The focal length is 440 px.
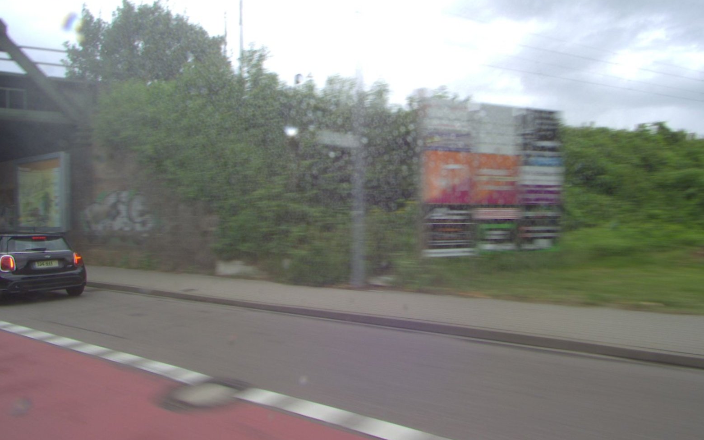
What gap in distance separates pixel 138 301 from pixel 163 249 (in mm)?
4571

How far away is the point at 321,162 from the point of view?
14.4m

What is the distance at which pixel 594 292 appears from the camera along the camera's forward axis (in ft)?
26.2

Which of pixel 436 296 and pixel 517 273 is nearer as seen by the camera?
pixel 436 296

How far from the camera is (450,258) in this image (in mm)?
11016

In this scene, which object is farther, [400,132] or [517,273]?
[400,132]

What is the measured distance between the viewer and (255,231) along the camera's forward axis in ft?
39.5

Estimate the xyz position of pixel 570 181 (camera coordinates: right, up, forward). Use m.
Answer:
(9.62, 1.64, 19.11)

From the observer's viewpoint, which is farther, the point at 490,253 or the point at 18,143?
the point at 18,143

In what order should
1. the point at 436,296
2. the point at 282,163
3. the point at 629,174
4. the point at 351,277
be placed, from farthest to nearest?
1. the point at 629,174
2. the point at 282,163
3. the point at 351,277
4. the point at 436,296

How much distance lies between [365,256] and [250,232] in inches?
127

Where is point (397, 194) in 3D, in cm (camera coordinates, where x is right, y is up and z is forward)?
(157, 82, 1511)

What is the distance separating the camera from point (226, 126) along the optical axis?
1532 cm

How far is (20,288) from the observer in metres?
8.57

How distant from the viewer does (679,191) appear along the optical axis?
19.9 meters

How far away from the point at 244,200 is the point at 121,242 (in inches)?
189

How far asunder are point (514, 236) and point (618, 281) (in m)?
2.42

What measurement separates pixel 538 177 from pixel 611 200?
964 cm

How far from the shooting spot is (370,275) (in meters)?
9.76

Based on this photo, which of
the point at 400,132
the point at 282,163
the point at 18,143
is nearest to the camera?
the point at 282,163

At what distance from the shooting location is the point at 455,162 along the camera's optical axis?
9.84 m

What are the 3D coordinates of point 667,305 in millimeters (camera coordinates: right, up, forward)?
(5121, -1335, 6980)

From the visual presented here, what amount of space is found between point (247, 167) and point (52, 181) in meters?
8.42
